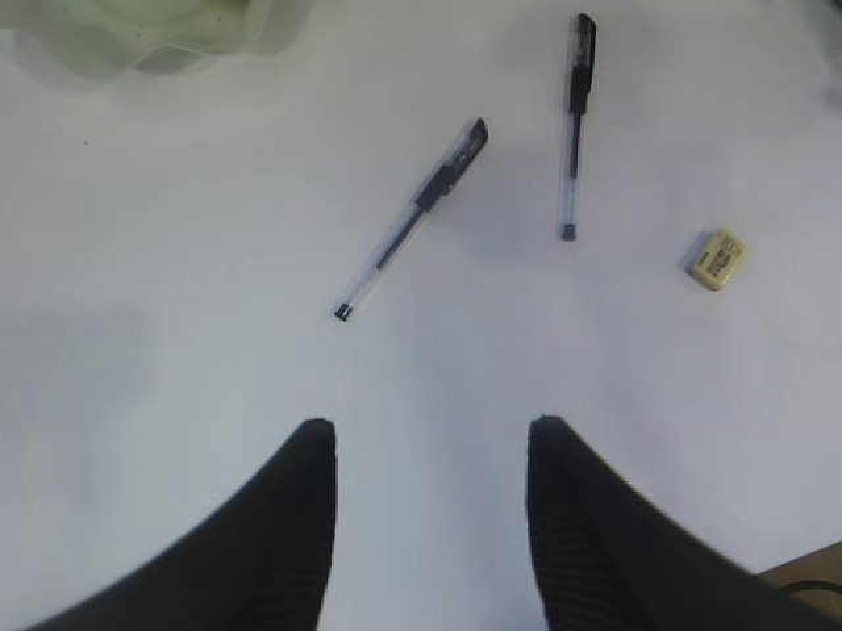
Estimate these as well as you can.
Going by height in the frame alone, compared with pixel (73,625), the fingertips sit higher.
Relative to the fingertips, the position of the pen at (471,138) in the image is higher.
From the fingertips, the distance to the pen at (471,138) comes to 307 mm.
